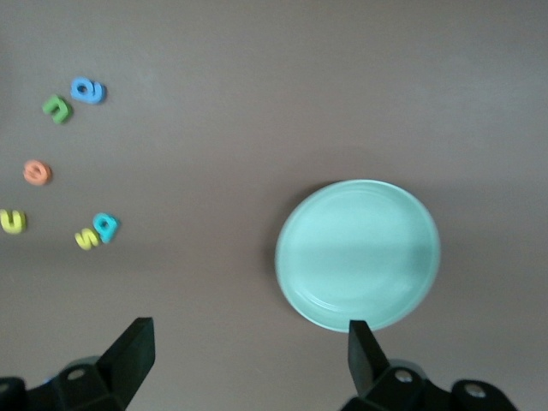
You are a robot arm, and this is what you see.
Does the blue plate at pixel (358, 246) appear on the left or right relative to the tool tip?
right
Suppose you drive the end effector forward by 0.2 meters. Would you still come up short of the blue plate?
Yes.
